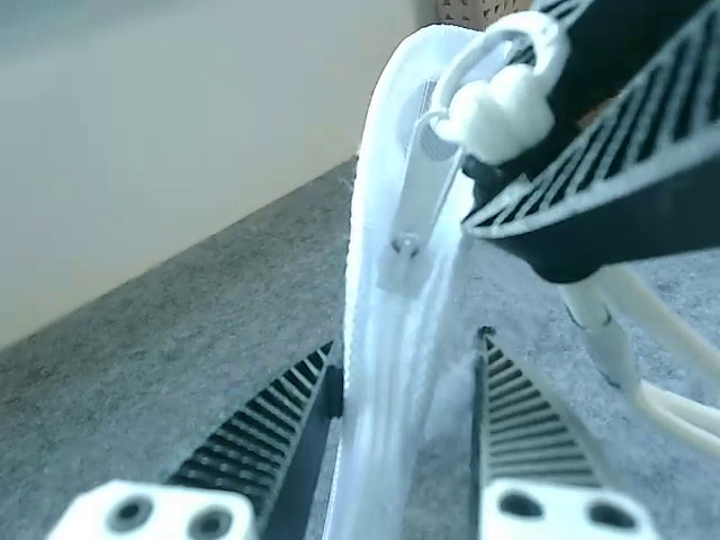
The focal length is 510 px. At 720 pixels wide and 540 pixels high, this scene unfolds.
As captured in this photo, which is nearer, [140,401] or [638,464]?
[638,464]

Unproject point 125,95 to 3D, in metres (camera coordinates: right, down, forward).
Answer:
(-0.183, -0.134, 0.399)

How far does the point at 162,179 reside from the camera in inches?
17.21

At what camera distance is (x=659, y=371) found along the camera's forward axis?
0.919 feet

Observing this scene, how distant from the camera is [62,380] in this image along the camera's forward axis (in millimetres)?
356

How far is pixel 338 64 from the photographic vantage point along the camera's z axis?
505mm

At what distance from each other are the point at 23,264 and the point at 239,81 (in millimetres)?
230

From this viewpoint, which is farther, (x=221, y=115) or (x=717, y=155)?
(x=221, y=115)

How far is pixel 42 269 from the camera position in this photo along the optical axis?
402 mm

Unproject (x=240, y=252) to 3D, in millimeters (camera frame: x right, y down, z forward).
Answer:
(-105, -13, 447)

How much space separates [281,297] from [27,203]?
0.665ft

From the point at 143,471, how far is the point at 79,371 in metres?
0.117

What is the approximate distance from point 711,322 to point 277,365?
26.5cm

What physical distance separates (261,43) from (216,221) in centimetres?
16.4

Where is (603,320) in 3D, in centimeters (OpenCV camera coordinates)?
(4.8, 1.0, 10.1)

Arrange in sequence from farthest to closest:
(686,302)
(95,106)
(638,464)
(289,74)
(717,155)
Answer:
(289,74)
(95,106)
(686,302)
(638,464)
(717,155)

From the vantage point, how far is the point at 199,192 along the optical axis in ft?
1.512

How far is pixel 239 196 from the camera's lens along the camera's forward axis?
1.594 ft

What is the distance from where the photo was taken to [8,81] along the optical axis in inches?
13.83

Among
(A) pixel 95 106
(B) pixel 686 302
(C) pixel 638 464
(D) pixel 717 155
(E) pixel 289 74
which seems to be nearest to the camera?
(D) pixel 717 155

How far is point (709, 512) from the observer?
222 millimetres

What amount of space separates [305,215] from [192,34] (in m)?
0.175

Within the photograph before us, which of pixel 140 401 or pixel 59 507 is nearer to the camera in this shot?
pixel 59 507
